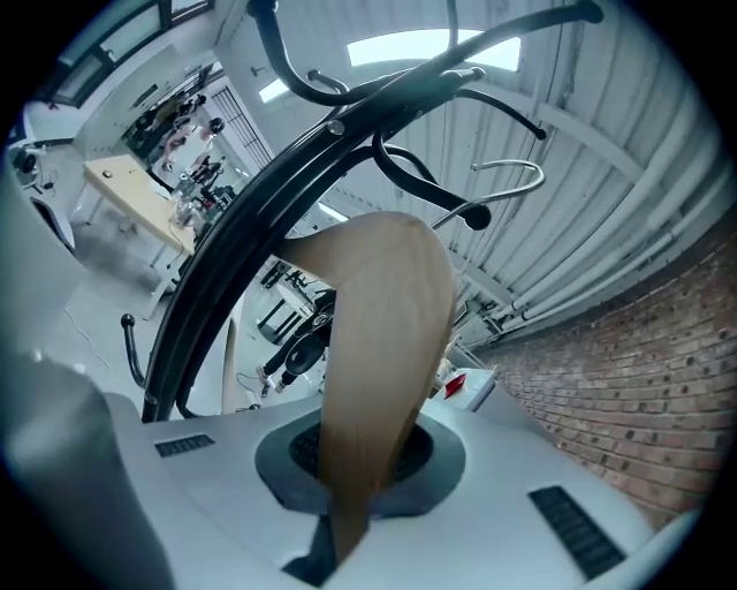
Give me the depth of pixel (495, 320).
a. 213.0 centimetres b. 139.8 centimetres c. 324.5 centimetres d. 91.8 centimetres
a.

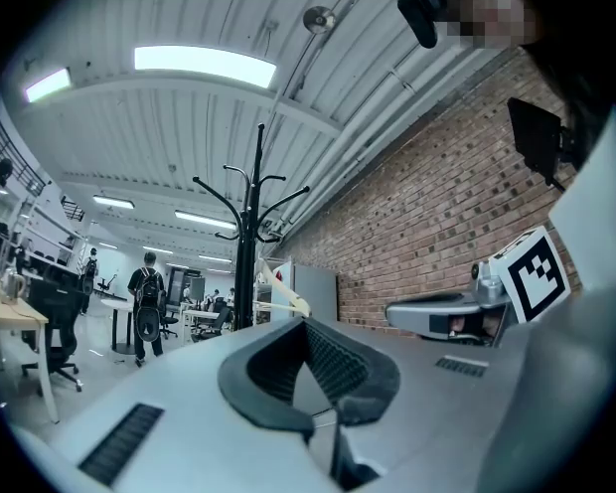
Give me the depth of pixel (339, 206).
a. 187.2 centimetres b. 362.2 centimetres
a.

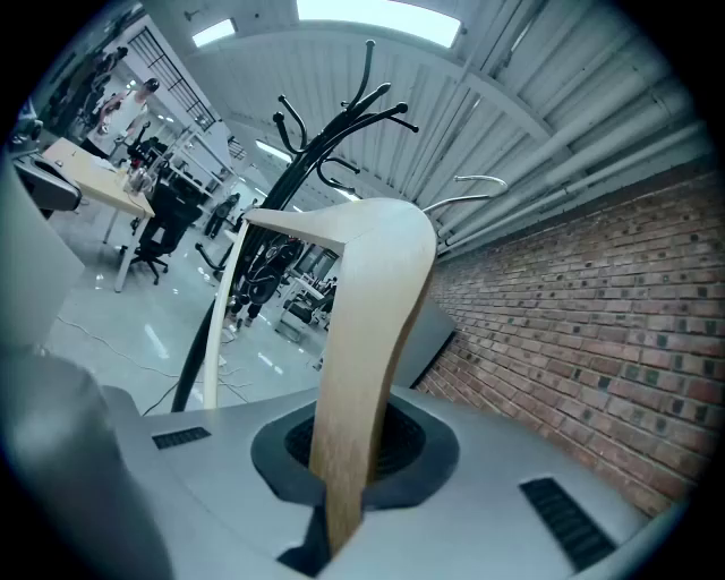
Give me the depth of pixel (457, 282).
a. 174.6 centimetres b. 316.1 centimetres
a.

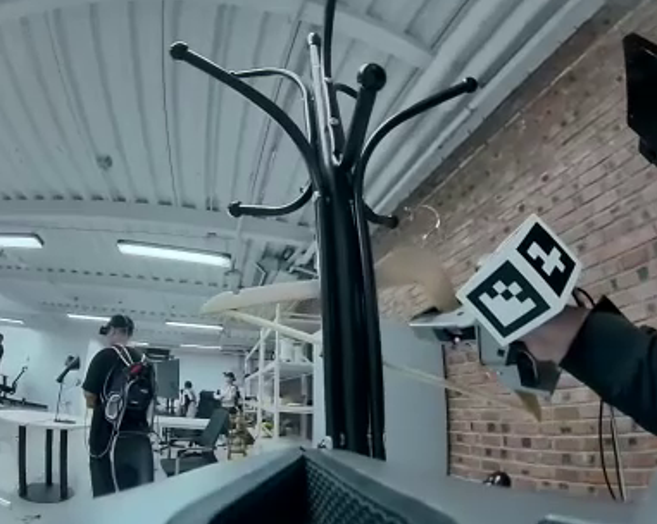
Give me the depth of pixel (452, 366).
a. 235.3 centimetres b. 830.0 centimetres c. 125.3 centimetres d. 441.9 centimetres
c.

